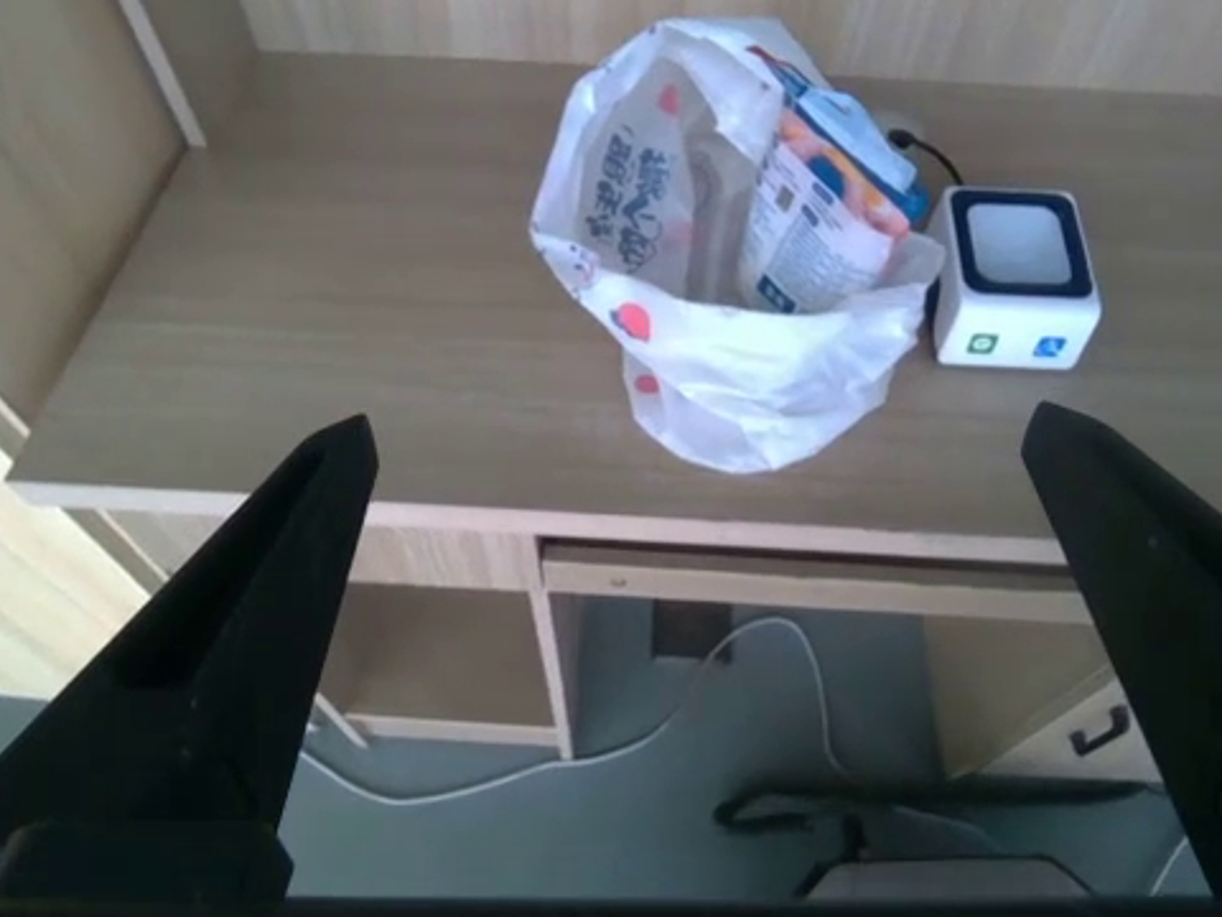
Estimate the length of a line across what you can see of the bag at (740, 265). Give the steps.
Real size ≈ 27.4 cm
Edge pixels: (601, 64), (851, 424)
Apparent size = √((851 - 601)² + (424 - 64)²) = 438 px
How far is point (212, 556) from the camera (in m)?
0.09
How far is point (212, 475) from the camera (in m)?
0.51
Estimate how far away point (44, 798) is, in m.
0.07
